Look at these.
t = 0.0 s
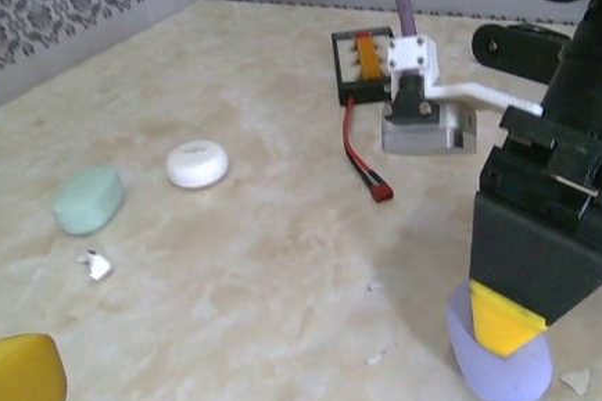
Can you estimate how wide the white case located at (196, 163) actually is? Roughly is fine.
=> It's about 5 centimeters across.
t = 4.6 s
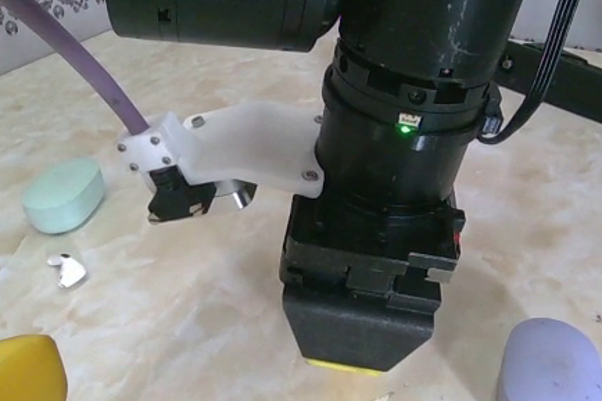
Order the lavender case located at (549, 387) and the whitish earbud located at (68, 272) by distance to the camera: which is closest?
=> The lavender case is nearer.
